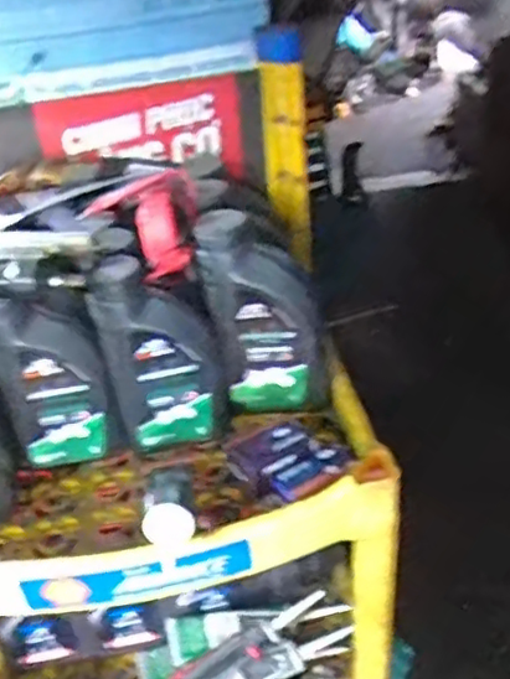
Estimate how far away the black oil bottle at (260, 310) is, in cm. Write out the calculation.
Endpoints: (237, 209), (286, 411)
Physical span ≈ 21.8 cm
Span in pixels = √((286 − 237)² + (411 − 209)²) = 208 px
Focal length ≈ 750 px
Depth = focal length × physical span ÷ span in pixels = 750 × 21.8 ÷ 208 = 78.6 cm
